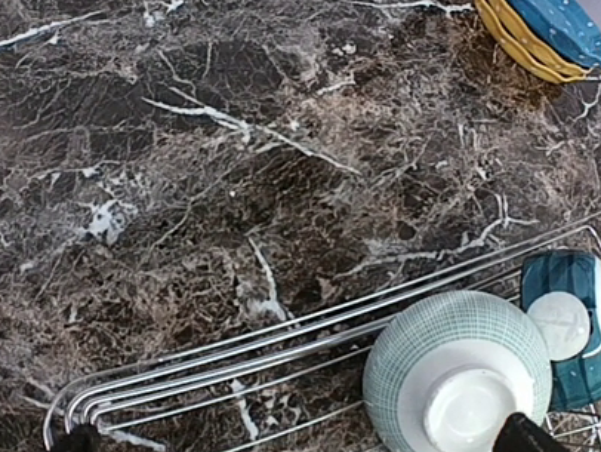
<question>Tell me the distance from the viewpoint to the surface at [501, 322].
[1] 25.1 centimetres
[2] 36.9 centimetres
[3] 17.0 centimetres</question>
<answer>1</answer>
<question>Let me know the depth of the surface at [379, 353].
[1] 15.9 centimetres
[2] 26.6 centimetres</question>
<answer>2</answer>
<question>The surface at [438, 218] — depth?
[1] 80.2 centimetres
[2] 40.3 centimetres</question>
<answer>2</answer>
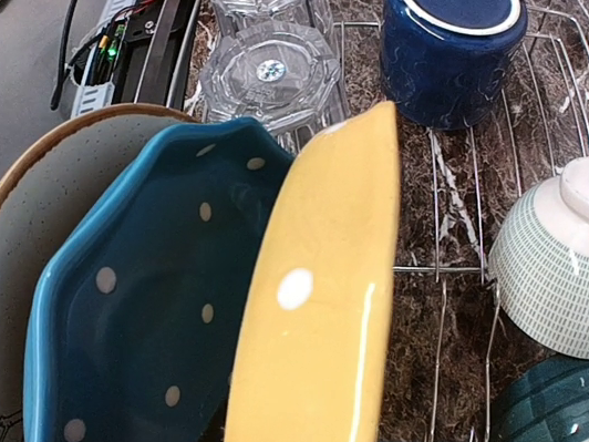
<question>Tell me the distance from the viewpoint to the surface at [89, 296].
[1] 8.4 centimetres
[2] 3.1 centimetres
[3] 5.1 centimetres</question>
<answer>1</answer>
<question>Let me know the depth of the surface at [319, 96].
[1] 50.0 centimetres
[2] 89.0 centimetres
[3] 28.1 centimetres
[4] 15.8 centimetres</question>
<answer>4</answer>
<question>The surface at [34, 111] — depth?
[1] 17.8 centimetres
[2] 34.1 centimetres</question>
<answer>2</answer>
